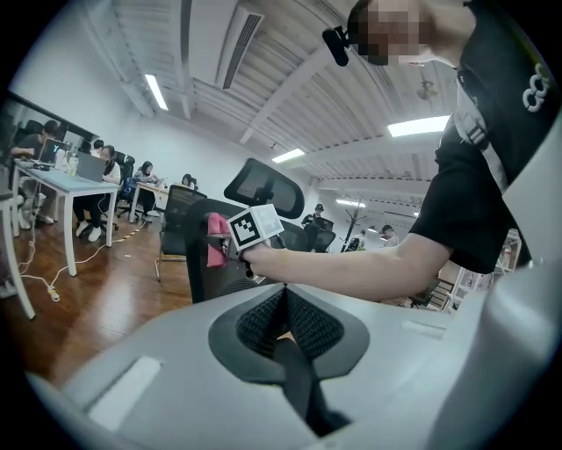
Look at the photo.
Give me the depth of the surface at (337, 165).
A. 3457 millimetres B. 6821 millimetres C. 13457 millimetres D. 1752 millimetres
A
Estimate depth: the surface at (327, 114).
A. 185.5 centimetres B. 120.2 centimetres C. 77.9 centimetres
A
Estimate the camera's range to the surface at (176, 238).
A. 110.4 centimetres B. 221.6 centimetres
A
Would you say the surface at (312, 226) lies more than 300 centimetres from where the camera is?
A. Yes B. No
B
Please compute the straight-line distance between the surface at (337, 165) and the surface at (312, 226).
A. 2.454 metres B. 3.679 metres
A
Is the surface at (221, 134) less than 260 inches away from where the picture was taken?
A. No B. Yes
B
